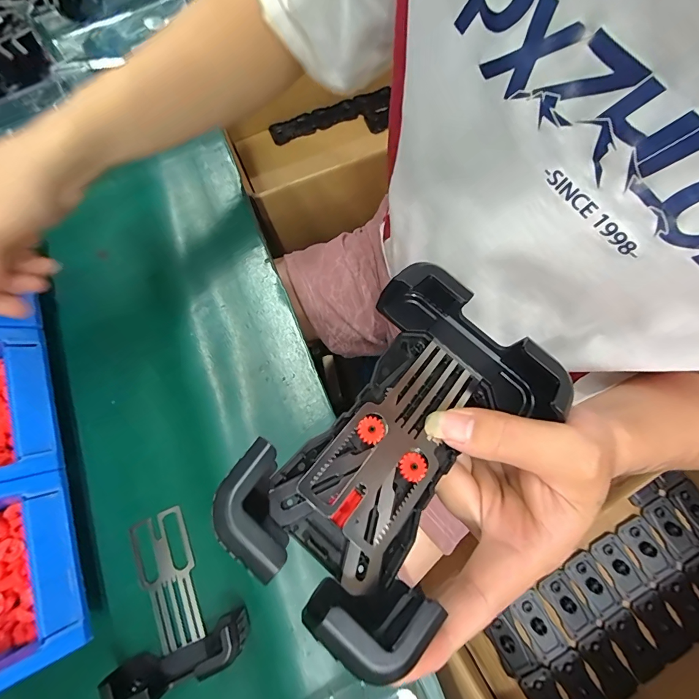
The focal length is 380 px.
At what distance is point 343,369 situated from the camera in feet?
3.073

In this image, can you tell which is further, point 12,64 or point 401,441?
point 12,64

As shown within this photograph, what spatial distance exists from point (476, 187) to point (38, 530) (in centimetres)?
39.9

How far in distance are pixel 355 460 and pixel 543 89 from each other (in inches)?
8.39

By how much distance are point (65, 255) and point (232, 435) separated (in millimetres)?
236

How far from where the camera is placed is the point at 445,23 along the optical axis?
21.8 centimetres

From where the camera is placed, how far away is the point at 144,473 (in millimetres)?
328

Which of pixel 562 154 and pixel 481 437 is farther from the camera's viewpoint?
pixel 562 154

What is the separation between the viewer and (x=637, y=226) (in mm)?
206

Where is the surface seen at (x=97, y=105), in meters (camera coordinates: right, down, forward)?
(-0.169, -0.164, 0.256)

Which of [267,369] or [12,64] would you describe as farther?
[12,64]

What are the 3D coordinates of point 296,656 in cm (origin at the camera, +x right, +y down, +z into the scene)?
(-4.1, 23.7, 30.4)

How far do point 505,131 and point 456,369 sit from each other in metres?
0.154

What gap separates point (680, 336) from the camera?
23.7 centimetres

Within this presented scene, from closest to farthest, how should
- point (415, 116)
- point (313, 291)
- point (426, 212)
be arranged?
1. point (415, 116)
2. point (426, 212)
3. point (313, 291)

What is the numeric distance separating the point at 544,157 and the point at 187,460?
0.344 m

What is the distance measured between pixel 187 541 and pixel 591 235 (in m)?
0.367

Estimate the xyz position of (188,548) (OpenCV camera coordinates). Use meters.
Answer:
(-0.129, 0.160, 0.315)

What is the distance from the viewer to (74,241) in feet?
1.203

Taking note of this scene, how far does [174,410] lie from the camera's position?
0.345 metres

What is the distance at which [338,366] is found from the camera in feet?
3.055

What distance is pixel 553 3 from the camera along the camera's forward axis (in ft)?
0.576

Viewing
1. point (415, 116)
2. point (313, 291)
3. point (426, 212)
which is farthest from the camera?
point (313, 291)
